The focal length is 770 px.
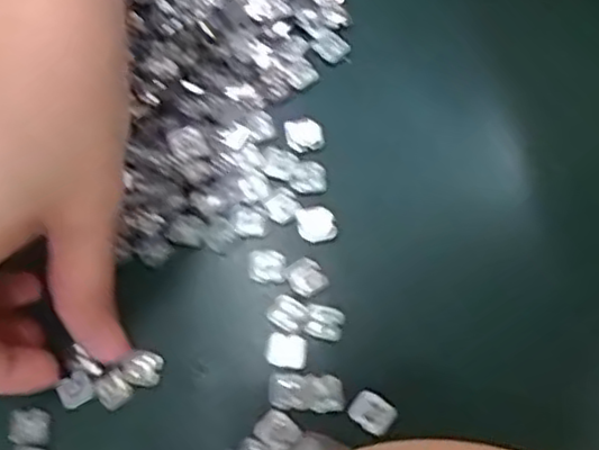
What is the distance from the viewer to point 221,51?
0.904 feet

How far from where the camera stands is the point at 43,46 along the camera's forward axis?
0.186 meters

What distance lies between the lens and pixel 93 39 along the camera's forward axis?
0.637 ft

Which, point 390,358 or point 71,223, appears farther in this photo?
point 390,358

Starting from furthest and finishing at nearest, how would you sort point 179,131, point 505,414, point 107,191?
point 505,414
point 179,131
point 107,191

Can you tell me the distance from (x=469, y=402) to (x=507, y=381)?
0.064 feet

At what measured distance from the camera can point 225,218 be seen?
0.263 m

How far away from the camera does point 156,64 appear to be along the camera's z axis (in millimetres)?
273

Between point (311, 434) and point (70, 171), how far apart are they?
10.9cm

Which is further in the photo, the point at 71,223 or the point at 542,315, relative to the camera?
the point at 542,315

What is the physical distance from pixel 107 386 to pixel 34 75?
0.107 m

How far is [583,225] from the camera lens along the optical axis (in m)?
0.350

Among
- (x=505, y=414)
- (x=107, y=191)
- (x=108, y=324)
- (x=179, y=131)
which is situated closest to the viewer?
(x=107, y=191)

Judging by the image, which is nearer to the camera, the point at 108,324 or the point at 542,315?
the point at 108,324

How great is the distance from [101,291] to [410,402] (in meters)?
0.177

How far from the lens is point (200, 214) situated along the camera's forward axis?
265 millimetres

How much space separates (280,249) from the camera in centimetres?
25.9

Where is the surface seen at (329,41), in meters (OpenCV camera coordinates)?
(0.011, -0.067, 0.280)

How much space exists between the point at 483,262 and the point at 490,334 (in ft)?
0.109

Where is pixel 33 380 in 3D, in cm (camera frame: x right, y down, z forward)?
(-8.1, 4.7, 23.9)

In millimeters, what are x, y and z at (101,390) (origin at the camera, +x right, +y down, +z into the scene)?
(-63, 52, 248)

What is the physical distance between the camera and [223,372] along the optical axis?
25.3 centimetres
